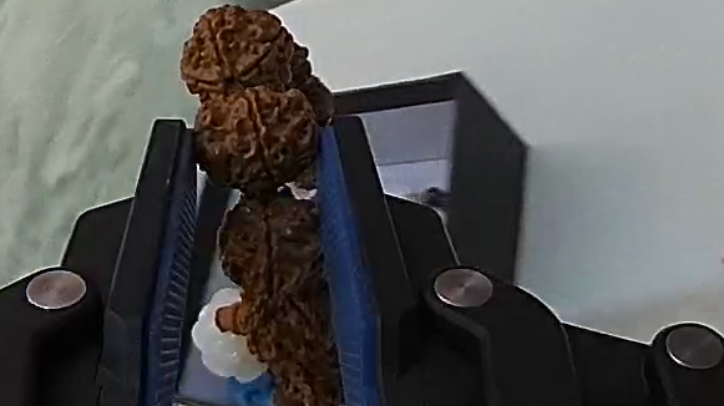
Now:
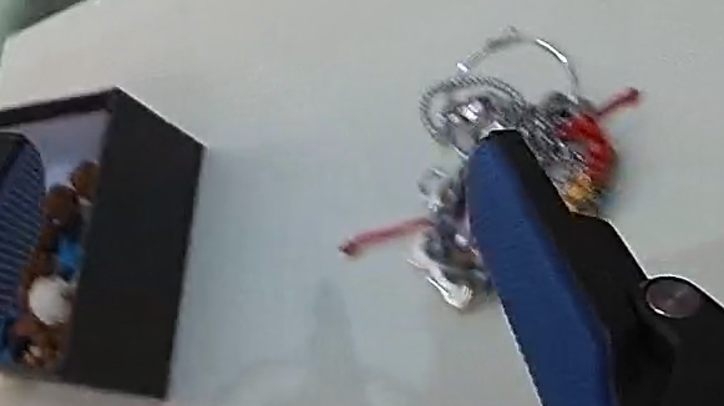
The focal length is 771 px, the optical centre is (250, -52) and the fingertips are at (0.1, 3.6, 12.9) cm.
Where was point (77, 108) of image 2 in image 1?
[425, 95]
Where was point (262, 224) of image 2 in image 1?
[609, 233]
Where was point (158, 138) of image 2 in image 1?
[494, 134]
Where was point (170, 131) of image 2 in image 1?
[501, 126]
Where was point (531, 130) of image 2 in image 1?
out of view
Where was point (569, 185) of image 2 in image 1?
out of view
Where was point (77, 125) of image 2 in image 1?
[422, 114]
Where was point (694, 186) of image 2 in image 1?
out of view
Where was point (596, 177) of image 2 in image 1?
out of view
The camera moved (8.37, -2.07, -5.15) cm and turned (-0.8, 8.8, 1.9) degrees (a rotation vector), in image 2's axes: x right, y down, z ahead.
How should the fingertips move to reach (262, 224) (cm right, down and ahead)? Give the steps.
Same point in image 1: (609, 233)
Lens distortion: too large to triangulate
Depth ≈ 29.2 cm
Right of the camera ≈ 0.5 cm
Down from the camera ≈ 11.0 cm
Offset = (right, down, depth) - fingertips = (0.5, 11.0, 29.2) - (0.1, 3.6, 12.9) = (0.4, 7.4, 16.3) cm
Would the fingertips close on that exact spot? no
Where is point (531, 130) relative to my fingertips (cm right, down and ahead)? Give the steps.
Same point in image 1: out of view, so can't triangulate
Depth ≈ 24.0 cm
Right of the camera ≈ 9.4 cm
Down from the camera ≈ 6.1 cm
Offset = (right, down, depth) - fingertips = (9.4, 6.1, 24.0) - (0.1, 3.6, 12.9) = (9.3, 2.5, 11.1) cm
Would the fingertips close on that exact spot? no
